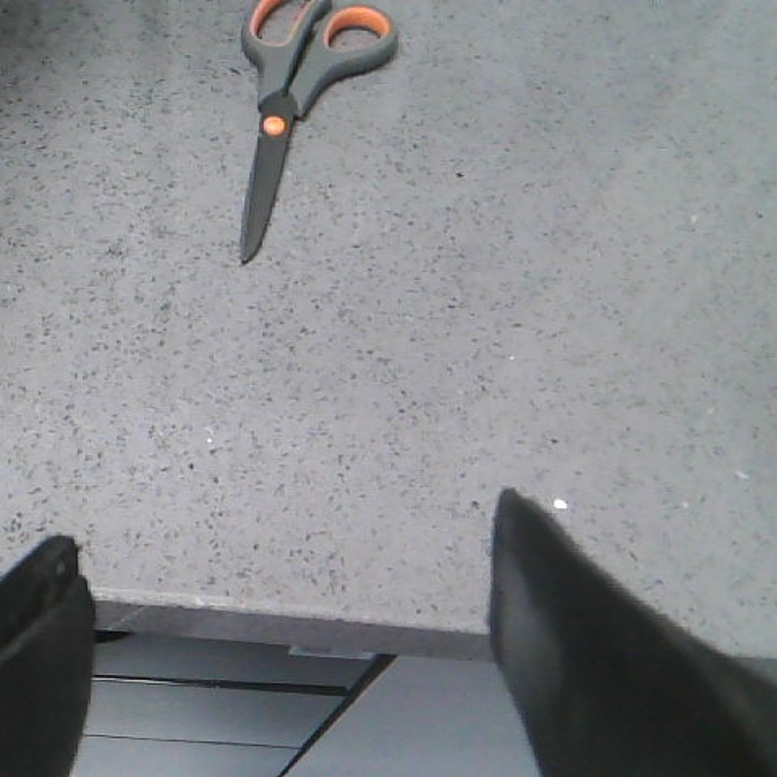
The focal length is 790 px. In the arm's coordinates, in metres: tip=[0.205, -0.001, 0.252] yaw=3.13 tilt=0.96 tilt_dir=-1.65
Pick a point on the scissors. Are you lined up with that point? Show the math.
Scissors: pixel (301, 65)
Where the gripper would land if it went straight down: (257, 758)
Gap right in the image ≈ 0.019 m
Gap up in the image ≈ 0.316 m
Image right, in the arm's axes = (cos(yaw), sin(yaw)) = (cos(3.13), sin(3.13)) = (-1.000, 0.012)
Image up, in the arm's axes = (-sin(yaw), cos(yaw)) = (-0.012, -1.000)
Move = gap right × image right + gap up × image up = 0.019 × (-1.000, 0.012) + 0.316 × (-0.012, -1.000) = (-0.023, -0.316) m
New position = tip + move = (0.205, -0.001) + (-0.023, -0.316) = (0.182, -0.317) m
Distance to move = √((-0.023)² + (-0.316)²) = 0.317 m
Lined up (within 0.02 m)? 0.317 ≥ 0.02, so no
